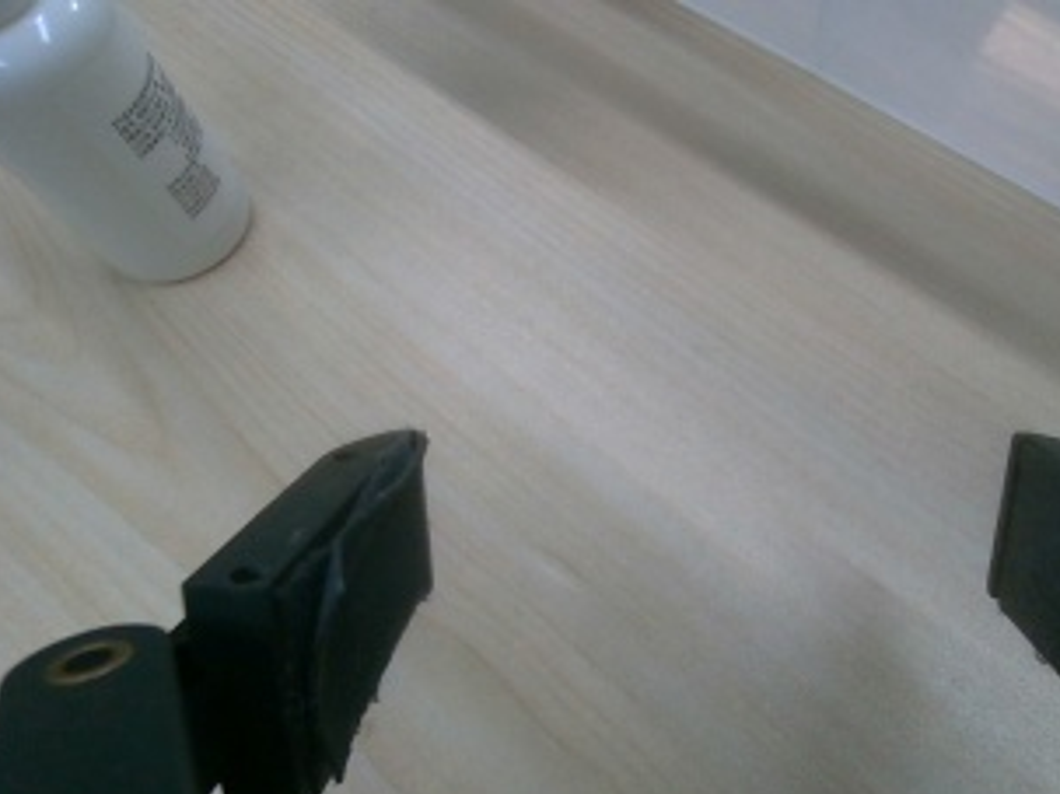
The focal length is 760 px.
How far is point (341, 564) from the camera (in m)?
0.069
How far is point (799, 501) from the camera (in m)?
0.134
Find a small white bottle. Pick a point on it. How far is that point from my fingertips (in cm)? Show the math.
Where the fingertips would meet: pixel (699, 463), depth ≈ 11.2 cm
Small white bottle: pixel (40, 71), depth ≈ 11.1 cm
Ahead = object depth - fingertip depth = 11.1 - 11.2 = -0.1 cm
Right of the fingertips ≈ -9.7 cm
Down from the fingertips ≈ -5.8 cm
Straight-line distance = sqrt(ahead^2 + right^2 + down^2) = sqrt((-0.1)^2 + (-9.7)^2 + (-5.8)^2) = 11.3 cm
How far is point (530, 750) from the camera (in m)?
0.119
